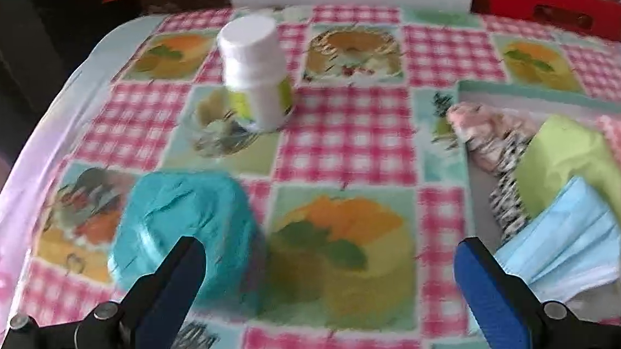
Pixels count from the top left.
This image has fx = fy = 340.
Q: More than 3 cm wide: is that true of the white bottle? Reply YES or NO.
A: YES
Q: Estimate depth: the white bottle. (Unit: cm) Leave out the unit.
A: 27.3
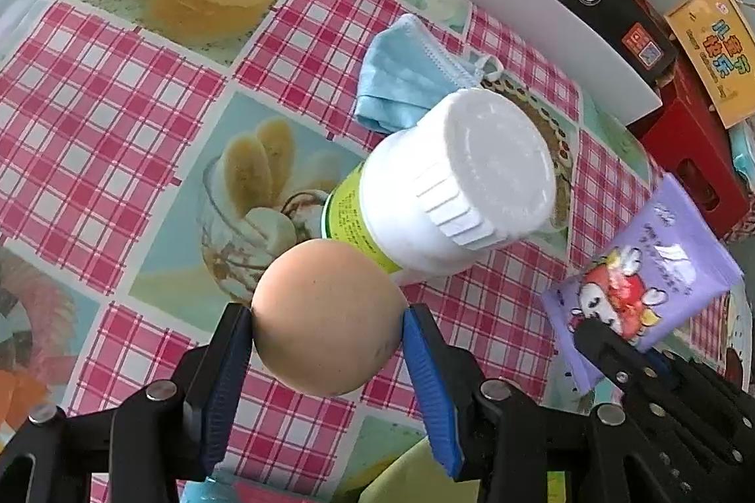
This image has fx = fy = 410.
Q: More than 9.3 cm wide: is that true of the tan ball? Reply YES or NO.
A: NO
Q: Estimate depth: the tan ball. (Unit: cm) Leave out the unit.
A: 11.4
